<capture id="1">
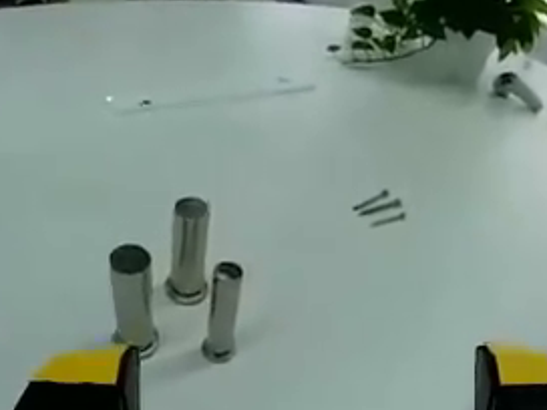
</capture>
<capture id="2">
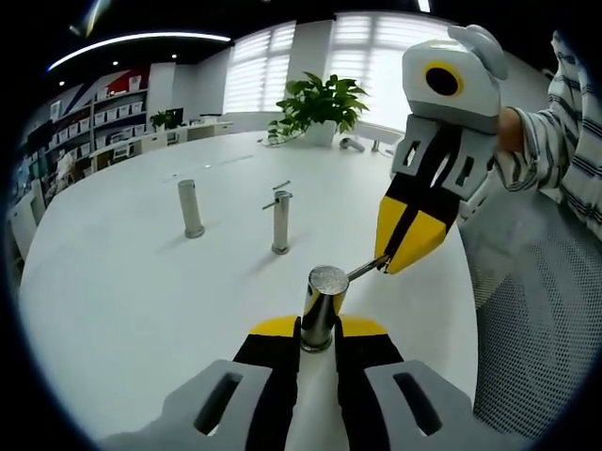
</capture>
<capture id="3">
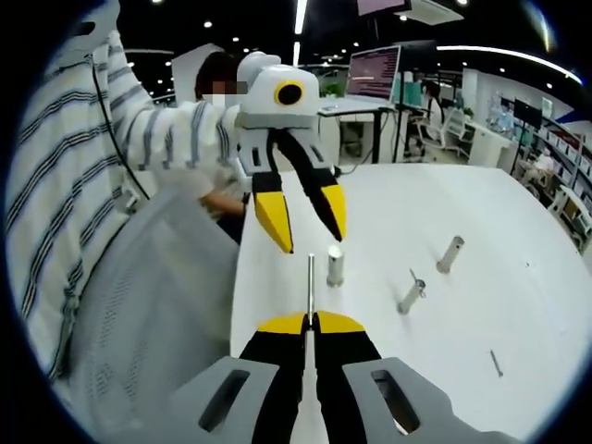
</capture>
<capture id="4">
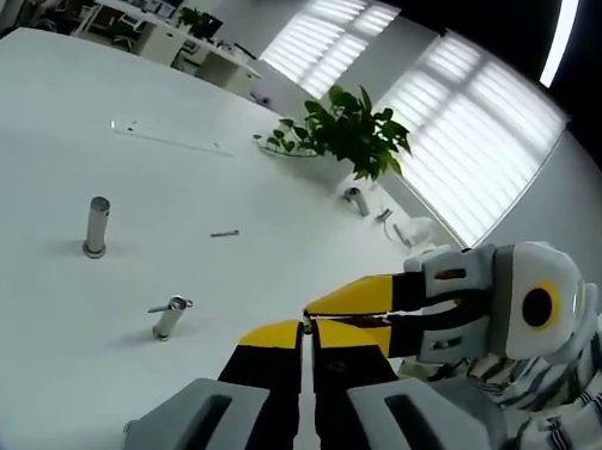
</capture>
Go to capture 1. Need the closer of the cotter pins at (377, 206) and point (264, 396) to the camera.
point (264, 396)
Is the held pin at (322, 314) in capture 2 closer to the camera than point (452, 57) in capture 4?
yes
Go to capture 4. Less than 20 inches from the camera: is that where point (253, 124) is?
no
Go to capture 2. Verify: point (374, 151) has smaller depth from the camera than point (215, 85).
yes
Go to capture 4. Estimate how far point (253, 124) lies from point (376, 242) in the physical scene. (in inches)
24.1 inches
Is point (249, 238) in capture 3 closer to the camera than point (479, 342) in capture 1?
no
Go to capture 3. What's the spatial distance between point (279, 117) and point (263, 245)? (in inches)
8.6 inches
